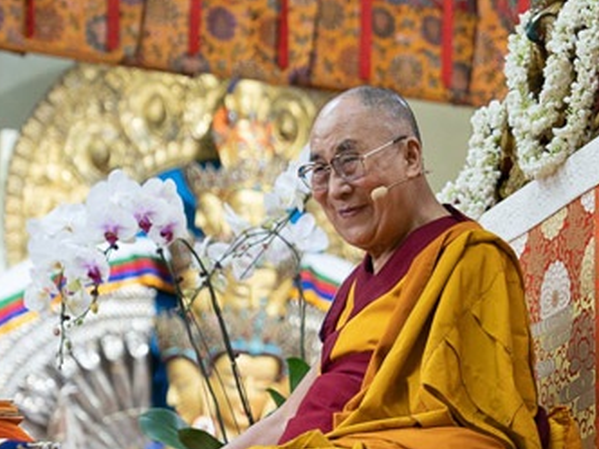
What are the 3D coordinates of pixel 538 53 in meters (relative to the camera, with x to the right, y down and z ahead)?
(0.49, -0.35, 3.60)

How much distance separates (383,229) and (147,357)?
4937 millimetres

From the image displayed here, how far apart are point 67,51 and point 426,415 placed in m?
4.68

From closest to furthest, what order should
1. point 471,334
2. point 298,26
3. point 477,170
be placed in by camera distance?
point 471,334
point 477,170
point 298,26

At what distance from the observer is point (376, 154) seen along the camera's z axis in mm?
3158

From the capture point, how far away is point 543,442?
2.94 m

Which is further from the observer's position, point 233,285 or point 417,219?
point 233,285

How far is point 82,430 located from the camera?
7.77 meters

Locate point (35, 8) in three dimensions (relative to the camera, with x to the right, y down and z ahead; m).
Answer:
(-1.07, -0.87, 7.15)

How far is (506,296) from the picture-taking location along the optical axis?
114 inches

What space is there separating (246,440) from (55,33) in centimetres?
423

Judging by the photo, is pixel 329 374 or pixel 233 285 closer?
pixel 329 374

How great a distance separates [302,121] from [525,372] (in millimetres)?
5702

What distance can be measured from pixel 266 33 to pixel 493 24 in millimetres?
1037

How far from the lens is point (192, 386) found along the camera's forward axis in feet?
26.2

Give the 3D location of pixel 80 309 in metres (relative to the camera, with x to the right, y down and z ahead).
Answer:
(-0.48, 0.19, 3.87)

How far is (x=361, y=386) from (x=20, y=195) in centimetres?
510

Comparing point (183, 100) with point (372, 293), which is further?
point (183, 100)

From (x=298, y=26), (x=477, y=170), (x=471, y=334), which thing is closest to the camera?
(x=471, y=334)

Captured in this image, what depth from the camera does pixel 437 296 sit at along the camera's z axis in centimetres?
286

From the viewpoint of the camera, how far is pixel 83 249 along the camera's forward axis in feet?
12.5

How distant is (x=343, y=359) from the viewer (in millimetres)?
3025

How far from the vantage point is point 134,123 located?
8.24 meters
